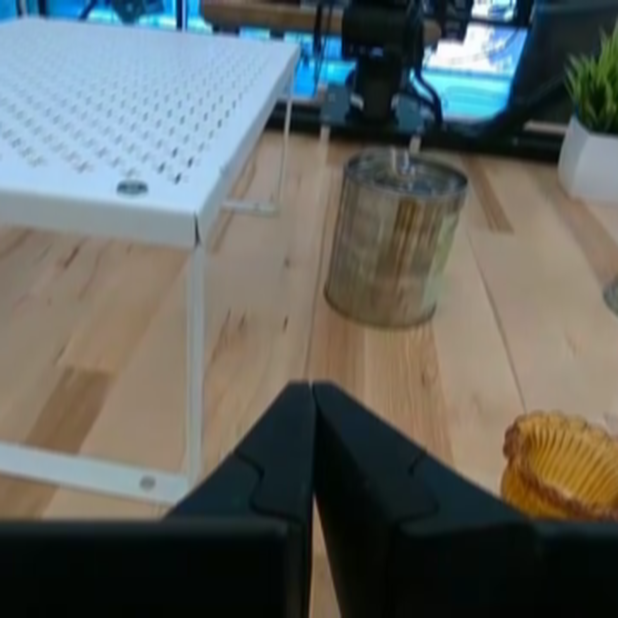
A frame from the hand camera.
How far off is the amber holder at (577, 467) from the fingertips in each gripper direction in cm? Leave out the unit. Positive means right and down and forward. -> [8.7, 4.7, 4.8]
